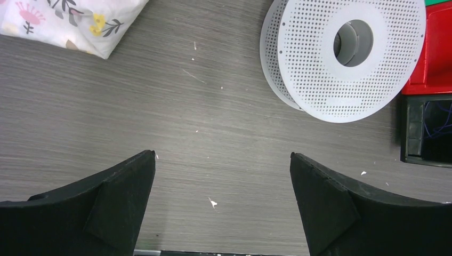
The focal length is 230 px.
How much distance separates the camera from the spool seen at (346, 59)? 12.5 inches
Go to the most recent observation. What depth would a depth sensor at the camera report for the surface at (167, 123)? 13.0 inches
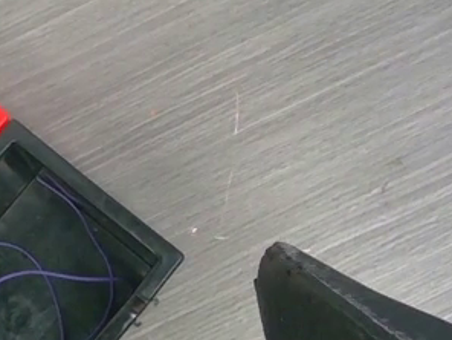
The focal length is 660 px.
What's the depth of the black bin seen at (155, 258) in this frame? 13.4 inches
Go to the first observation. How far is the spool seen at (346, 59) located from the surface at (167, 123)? 10.5 inches
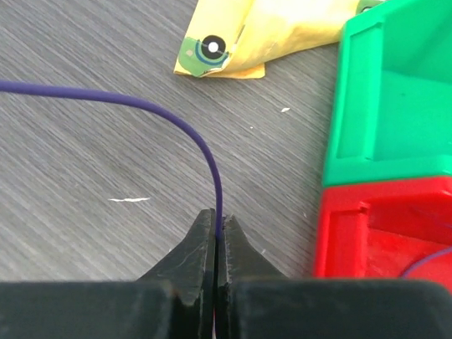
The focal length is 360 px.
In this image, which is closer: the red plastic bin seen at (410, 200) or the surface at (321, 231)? The red plastic bin seen at (410, 200)
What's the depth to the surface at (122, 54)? 10.5 inches
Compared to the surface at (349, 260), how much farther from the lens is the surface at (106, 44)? 3.4 inches
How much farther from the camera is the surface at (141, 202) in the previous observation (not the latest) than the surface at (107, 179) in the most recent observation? 7.5 inches
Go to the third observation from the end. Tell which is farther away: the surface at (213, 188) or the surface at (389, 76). The surface at (213, 188)
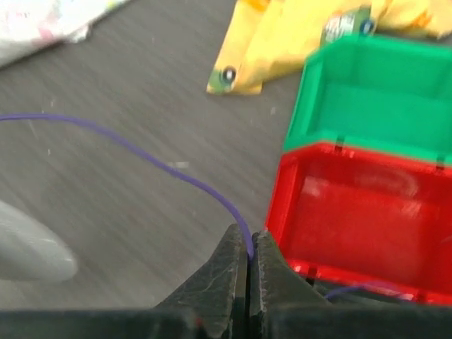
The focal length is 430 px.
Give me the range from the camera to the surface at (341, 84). 19.3 inches
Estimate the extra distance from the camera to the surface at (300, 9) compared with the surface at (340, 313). 19.5 inches
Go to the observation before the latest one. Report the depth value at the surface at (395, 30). 9.2 inches
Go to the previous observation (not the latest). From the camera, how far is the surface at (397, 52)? 9.8 inches
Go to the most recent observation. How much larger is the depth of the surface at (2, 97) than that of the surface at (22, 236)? 12.8 inches
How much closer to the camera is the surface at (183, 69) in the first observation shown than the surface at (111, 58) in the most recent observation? 9.8 inches
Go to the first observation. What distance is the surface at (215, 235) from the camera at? 15.7 inches
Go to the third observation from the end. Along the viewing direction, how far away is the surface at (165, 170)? 17.0 inches
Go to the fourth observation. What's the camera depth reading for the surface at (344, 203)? 17.4 inches
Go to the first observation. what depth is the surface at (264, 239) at 16.6 inches
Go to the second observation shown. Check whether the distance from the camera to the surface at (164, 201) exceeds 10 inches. Yes
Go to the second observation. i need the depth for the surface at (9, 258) 15.9 inches
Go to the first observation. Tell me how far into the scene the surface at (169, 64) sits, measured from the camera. 12.2 inches
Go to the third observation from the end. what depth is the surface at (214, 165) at 17.1 inches
